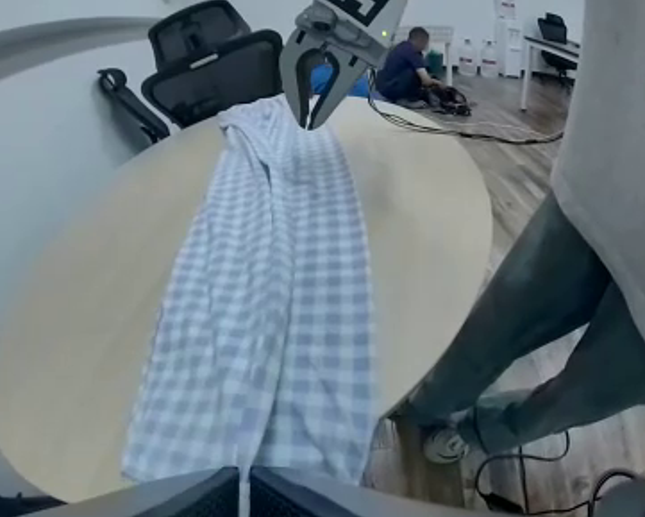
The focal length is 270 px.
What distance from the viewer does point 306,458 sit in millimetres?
144

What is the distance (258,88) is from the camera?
3.342ft

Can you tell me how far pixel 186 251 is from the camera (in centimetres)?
31.5

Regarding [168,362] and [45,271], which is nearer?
[168,362]

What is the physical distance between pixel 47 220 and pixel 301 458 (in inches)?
50.35

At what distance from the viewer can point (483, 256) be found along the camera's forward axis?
0.841ft

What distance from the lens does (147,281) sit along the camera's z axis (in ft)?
0.945

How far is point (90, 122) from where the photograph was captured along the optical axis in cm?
114.5

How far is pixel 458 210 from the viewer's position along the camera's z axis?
0.308 m

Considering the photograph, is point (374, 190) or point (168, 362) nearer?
point (168, 362)

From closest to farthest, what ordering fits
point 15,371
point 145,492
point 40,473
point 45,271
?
point 145,492 < point 40,473 < point 15,371 < point 45,271

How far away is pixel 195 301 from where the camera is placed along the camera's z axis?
25.2 centimetres

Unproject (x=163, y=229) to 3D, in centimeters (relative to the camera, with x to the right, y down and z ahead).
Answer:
(-23.1, -5.4, 36.6)

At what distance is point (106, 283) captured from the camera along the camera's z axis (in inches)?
11.94

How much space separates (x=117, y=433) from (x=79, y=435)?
53 mm

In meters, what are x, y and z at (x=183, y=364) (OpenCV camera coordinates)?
(-0.119, 0.089, 0.199)

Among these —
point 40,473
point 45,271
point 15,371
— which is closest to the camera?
point 40,473

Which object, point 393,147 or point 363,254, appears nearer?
point 363,254

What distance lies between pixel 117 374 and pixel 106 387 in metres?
0.018

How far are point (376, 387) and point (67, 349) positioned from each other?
356mm

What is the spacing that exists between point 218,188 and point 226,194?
2.8cm

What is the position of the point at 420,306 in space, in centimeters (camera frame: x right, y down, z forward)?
(8.0, 3.6, 22.2)

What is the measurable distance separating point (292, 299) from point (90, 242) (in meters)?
0.447
